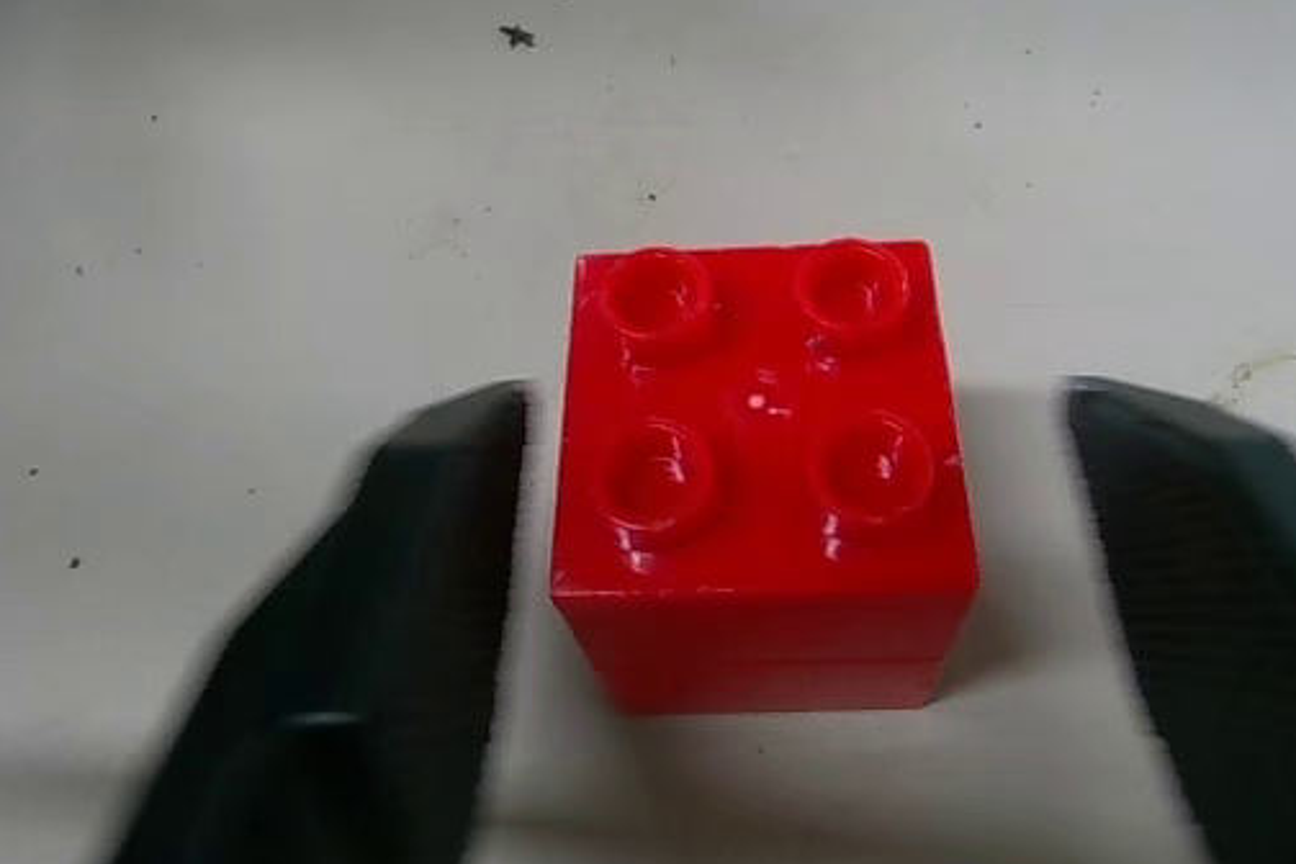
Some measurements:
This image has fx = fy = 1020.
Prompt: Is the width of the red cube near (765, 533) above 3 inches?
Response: No.

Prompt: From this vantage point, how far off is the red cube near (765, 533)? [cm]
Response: It's about 8.3 centimeters away.

